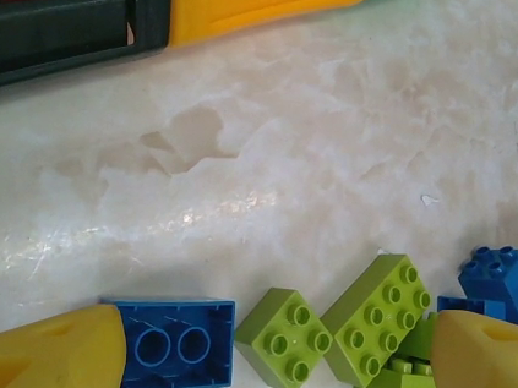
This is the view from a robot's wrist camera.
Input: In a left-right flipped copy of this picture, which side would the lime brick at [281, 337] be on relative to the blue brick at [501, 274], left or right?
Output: right
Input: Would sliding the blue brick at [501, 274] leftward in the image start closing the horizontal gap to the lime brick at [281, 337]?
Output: yes
